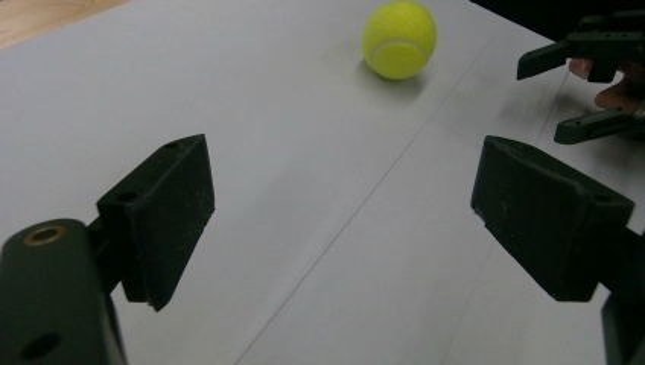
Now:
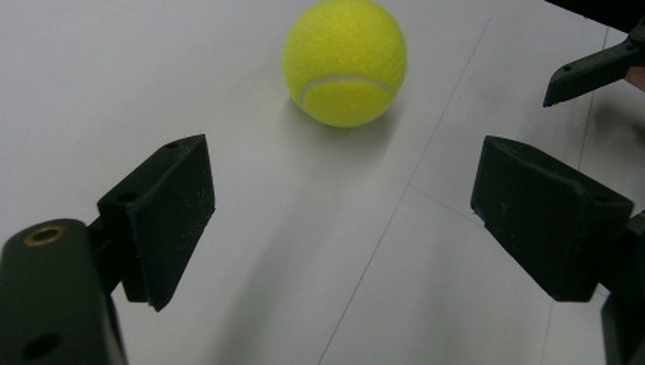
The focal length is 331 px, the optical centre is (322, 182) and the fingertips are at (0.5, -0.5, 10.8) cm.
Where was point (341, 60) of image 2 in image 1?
[400, 30]
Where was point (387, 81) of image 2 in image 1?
[424, 46]
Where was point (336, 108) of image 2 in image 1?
[392, 61]
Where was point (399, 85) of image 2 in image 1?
[431, 53]
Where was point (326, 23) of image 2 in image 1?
[393, 10]
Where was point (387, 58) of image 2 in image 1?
[425, 33]
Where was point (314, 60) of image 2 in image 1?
[384, 29]
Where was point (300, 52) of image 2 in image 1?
[376, 25]
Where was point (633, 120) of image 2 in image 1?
[585, 106]
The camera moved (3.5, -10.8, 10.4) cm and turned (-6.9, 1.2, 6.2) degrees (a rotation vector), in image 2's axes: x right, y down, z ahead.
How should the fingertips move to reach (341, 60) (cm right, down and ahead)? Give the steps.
Match in image 1: (400, 30)
Lens distortion: small
Corrected for the turn = (400, 30) rotated by (6.9, -1.2, -6.2) degrees = (378, -28)
Disparity in y = -28 - 60 = -88 px
Pixels from centre = -28 - 182 = -210 px
Depth = (focal length * move down - pixels from centre * move ahead) / disparity = (331 * (-10.8) - (-210) * 10.4) / (-88) = (-3574.8 - (-2184)) / (-88) = -1390.8 / (-88) = 15.8 cm
Right of the camera = (x - centre x) * depth / focal length = (341 - 322) * 15.8 / 331 = 0.9 cm
Down from the camera = (y - centre y) * depth / focal length = (60 - 182) * 15.8 / 331 = -5.8 cm
From the fingertips = (right, down, depth) - fingertips = (0.9, -5.8, 15.8) - (0.5, -0.5, 10.8) = (0.4, -5.3, 5.0) cm
If I closed now, would that point be between the fingertips? no
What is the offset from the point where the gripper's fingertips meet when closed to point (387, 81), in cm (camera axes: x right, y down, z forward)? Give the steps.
Match in image 1: (424, 46)
Lens distortion: small
Corrected for the turn = (424, 46) rotated by (6.9, -1.2, -6.2) degrees = (404, -13)
Disparity in y = -13 - 81 = -94 px
Pixels from centre = -13 - 182 = -195 px
Depth = (focal length * move down - pixels from centre * move ahead) / disparity = (331 * (-10.8) - (-195) * 10.4) / (-94) = (-3574.8 - (-2028)) / (-94) = -1546.8 / (-94) = 16.5 cm
Right of the camera = (x - centre x) * depth / focal length = (387 - 322) * 16.5 / 331 = 3.2 cm
Down from the camera = (y - centre y) * depth / focal length = (81 - 182) * 16.5 / 331 = -5.0 cm
From the fingertips = (right, down, depth) - fingertips = (3.2, -5.0, 16.5) - (0.5, -0.5, 10.8) = (2.7, -4.5, 5.7) cm
If I closed now, would that point be between the fingertips? no
